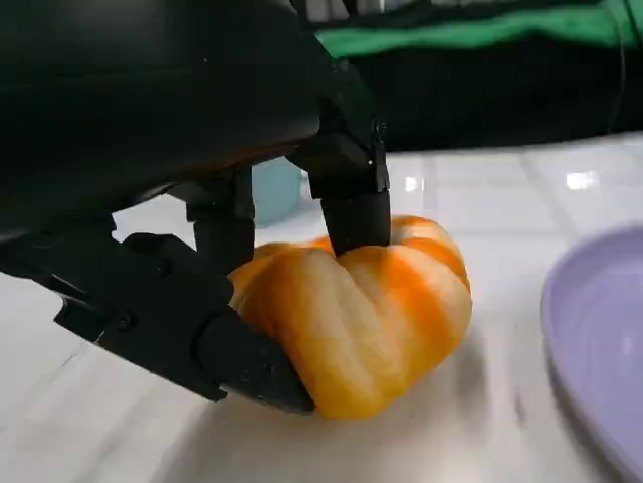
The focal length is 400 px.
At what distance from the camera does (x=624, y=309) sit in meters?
0.17

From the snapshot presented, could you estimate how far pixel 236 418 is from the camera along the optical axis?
15.7 cm

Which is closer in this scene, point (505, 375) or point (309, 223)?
point (505, 375)

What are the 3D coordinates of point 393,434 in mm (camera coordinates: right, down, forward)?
(24, 69, 141)

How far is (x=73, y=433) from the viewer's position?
162mm

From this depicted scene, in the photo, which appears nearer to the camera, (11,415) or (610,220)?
(11,415)

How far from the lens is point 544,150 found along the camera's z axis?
35.2cm

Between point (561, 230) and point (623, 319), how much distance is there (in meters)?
0.08

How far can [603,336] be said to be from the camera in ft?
0.53

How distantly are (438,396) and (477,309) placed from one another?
5.6 centimetres

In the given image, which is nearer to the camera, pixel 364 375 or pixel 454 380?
pixel 364 375

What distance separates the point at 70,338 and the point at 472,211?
26.0 cm

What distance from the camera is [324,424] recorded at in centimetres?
15.0

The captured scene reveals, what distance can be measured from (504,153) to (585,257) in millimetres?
201

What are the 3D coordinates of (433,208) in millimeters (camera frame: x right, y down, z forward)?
(77, -25, 287)

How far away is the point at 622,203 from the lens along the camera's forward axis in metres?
0.25

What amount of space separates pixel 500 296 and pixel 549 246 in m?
0.06

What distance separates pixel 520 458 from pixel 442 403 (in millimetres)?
31

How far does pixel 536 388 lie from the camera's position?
149 millimetres

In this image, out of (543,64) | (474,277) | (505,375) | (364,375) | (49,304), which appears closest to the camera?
(364,375)

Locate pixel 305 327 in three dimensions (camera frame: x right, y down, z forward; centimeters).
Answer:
(-0.6, 2.3, 11.0)

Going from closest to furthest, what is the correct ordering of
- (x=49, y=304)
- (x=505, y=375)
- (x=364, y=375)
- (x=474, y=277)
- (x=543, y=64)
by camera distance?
(x=364, y=375) → (x=505, y=375) → (x=474, y=277) → (x=49, y=304) → (x=543, y=64)

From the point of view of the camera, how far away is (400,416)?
0.15m
